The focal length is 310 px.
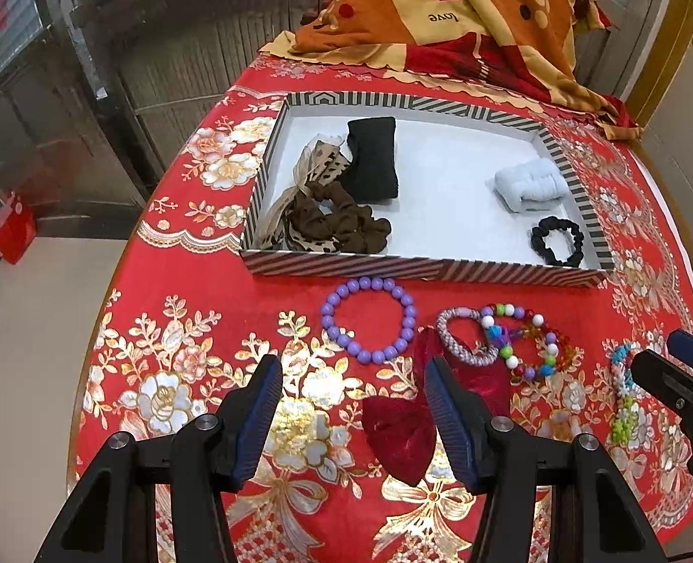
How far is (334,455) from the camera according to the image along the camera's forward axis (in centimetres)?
18.5

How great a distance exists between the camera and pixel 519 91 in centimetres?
41.5

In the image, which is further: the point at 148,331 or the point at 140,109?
the point at 140,109

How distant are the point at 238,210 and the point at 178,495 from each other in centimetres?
26.3

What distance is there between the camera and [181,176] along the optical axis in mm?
289

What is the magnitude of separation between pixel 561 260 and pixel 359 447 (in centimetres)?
25.2

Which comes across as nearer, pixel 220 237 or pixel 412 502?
pixel 412 502

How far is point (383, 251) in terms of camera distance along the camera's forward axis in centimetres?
25.4

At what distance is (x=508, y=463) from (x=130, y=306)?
283mm

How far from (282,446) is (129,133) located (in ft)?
4.101

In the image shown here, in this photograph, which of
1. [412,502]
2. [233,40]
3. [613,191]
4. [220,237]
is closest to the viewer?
[412,502]

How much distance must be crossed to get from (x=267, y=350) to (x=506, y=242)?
228mm

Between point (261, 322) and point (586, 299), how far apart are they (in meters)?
0.299

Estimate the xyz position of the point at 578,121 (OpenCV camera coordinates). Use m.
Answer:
(0.427, -0.301, 0.404)

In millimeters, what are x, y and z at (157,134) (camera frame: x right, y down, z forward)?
(-703, -550, 912)

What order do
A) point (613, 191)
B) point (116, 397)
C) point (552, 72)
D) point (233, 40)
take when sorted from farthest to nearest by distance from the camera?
point (233, 40) → point (552, 72) → point (613, 191) → point (116, 397)

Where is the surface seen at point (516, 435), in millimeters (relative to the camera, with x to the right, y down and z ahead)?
(46, 42, 68)

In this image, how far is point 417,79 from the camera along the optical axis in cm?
40.7

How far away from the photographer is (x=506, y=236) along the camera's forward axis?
0.266 m

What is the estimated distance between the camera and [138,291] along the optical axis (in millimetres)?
233

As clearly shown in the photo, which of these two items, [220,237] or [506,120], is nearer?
[220,237]

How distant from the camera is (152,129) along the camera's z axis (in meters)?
0.891

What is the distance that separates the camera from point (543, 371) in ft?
0.641
